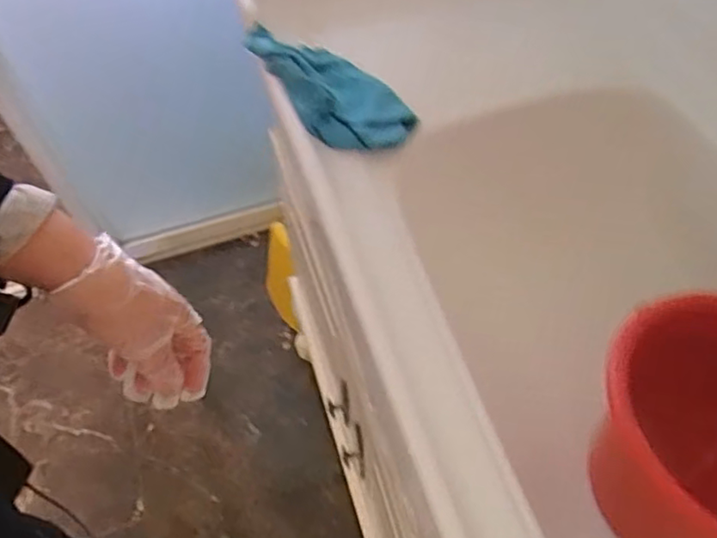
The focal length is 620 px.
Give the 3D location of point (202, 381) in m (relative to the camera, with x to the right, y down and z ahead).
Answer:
(-0.133, 0.096, 0.525)

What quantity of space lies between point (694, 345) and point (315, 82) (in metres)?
0.351

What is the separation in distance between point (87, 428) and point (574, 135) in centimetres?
108.4

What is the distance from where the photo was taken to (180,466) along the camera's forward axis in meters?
1.169

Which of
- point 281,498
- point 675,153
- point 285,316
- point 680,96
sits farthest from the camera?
point 285,316

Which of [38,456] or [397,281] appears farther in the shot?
[38,456]

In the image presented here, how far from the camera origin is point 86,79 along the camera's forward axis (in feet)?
3.941

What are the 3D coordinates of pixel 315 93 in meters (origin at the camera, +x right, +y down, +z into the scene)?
(-0.036, -0.145, 0.507)

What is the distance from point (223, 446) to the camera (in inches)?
46.45

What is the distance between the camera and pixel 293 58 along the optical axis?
1.702ft

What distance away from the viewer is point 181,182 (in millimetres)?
1282

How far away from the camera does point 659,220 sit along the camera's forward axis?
51.4 cm

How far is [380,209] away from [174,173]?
2.952ft

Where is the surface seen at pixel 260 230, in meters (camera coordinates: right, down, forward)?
(-0.226, -0.088, 1.416)

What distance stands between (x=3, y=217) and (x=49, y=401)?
38.27 inches

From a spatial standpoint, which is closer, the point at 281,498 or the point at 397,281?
the point at 397,281

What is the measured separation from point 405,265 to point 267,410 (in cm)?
82.8

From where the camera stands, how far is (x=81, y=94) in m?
1.228

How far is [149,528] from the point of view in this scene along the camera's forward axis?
111.2 centimetres

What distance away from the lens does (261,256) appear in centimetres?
140.8

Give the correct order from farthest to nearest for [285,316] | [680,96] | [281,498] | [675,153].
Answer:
1. [285,316]
2. [281,498]
3. [680,96]
4. [675,153]

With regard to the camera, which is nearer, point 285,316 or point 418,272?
point 418,272

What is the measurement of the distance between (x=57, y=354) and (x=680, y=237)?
3.946 feet
